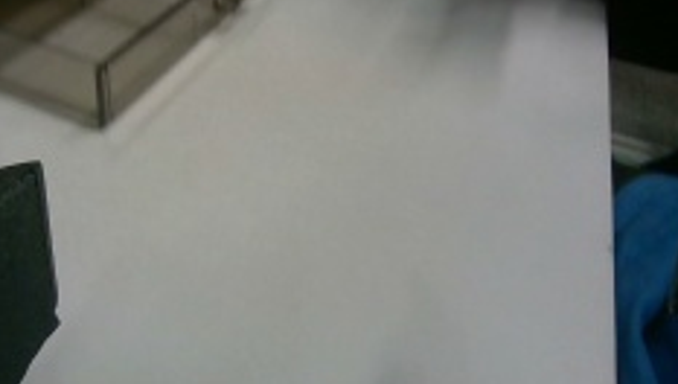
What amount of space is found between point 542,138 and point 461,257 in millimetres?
92

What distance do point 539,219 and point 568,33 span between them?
0.561 feet

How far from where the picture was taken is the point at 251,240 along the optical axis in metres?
0.224

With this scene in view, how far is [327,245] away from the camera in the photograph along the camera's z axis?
22.7 centimetres

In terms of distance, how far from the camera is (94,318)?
0.192 m

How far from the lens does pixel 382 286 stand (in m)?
0.218

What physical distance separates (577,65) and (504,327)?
19.2cm

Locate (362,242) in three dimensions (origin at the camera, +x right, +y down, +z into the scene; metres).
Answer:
(0.008, 0.018, 0.231)

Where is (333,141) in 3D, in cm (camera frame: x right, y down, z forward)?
(-0.3, -2.2, 27.1)

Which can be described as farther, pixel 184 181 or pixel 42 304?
pixel 184 181

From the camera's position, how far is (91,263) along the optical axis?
0.206 m

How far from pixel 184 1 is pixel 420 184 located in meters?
0.136

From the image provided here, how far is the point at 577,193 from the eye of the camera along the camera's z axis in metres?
0.269

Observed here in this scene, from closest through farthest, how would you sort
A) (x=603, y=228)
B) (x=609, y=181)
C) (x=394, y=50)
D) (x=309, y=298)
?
(x=309, y=298)
(x=603, y=228)
(x=609, y=181)
(x=394, y=50)

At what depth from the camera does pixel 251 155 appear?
257mm

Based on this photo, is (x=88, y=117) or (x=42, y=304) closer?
(x=42, y=304)

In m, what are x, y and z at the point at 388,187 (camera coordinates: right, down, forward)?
(0.019, -0.002, 0.255)

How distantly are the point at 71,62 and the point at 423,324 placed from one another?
166 mm

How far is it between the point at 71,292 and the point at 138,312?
2.3 centimetres

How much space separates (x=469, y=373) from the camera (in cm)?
19.8

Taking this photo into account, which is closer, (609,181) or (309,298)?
(309,298)

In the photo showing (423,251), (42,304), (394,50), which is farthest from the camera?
(394,50)

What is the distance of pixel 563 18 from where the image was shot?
388mm
